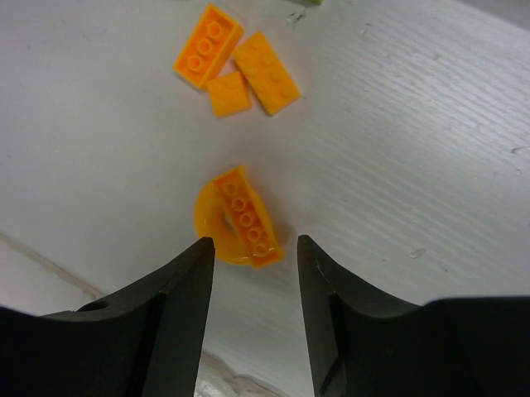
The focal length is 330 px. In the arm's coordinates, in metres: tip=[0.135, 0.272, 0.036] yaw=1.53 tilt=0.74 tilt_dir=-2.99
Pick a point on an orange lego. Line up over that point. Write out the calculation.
Orange lego: at (216, 35)
Going straight down, the gripper lands at: (257, 239)
Gap right in the image: about -0.017 m
Gap up in the image: about 0.092 m
Image right, in the arm's axes = (cos(yaw), sin(yaw)) = (cos(1.53), sin(1.53)) = (0.041, 0.999)
Image up, in the arm's axes = (-sin(yaw), cos(yaw)) = (-0.999, 0.041)
Move = gap right * image right + gap up * image up = -0.017 * (0.041, 0.999) + 0.092 * (-0.999, 0.041) = (-0.093, -0.013) m
Target = tip + move = (0.135, 0.272) + (-0.093, -0.013) = (0.042, 0.259) m
Length of the move = sqrt((-0.093)^2 + (-0.013)^2) = 0.094 m
Already lined up (within 0.02 m)? 0.094 >= 0.02, so no
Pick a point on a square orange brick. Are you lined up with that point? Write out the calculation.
Square orange brick: at (227, 90)
Going straight down, the gripper lands at: (257, 239)
Gap right in the image: about -0.013 m
Gap up in the image: about 0.069 m
Image right, in the arm's axes = (cos(yaw), sin(yaw)) = (cos(1.53), sin(1.53)) = (0.041, 0.999)
Image up, in the arm's axes = (-sin(yaw), cos(yaw)) = (-0.999, 0.041)
Move = gap right * image right + gap up * image up = -0.013 * (0.041, 0.999) + 0.069 * (-0.999, 0.041) = (-0.069, -0.010) m
Target = tip + move = (0.135, 0.272) + (-0.069, -0.010) = (0.066, 0.262) m
Length of the move = sqrt((-0.069)^2 + (-0.010)^2) = 0.070 m
Lined up (within 0.02 m)? 0.070 >= 0.02, so no
